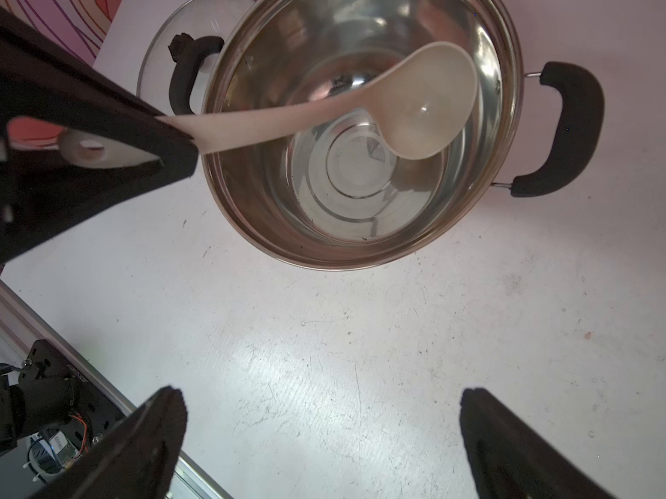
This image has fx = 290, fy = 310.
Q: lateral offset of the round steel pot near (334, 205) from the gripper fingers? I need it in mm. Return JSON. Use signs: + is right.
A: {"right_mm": 6}
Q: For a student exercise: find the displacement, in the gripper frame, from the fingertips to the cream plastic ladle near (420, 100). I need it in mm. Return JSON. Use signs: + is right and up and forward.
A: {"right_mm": 81, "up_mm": 79, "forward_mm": 221}
